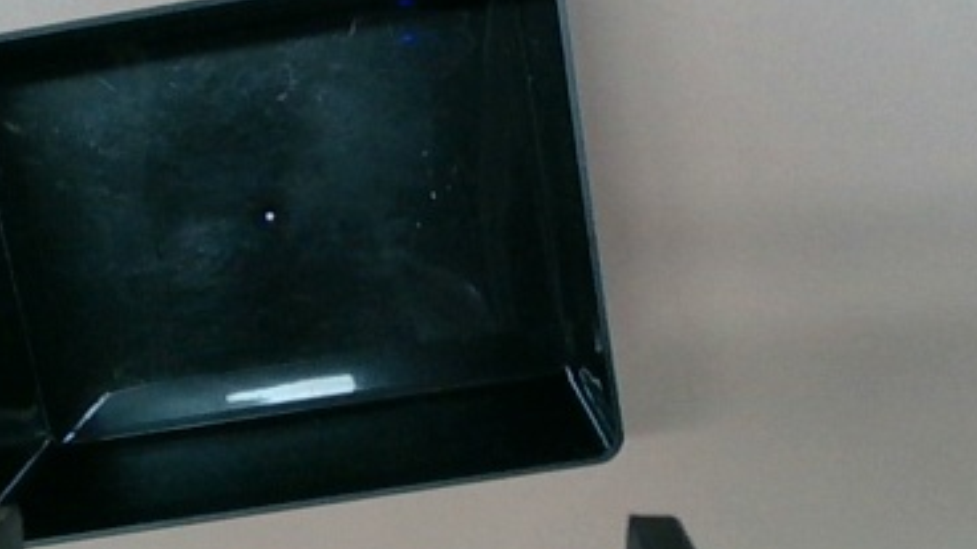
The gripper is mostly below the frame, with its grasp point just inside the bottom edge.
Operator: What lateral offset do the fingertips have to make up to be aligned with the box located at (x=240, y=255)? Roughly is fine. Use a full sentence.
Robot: Compared with the fingertips, the box sits off to the side by 7 cm to the left.
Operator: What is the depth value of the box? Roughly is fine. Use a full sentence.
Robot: Relative to the camera, the box sits at a depth of 56 cm.
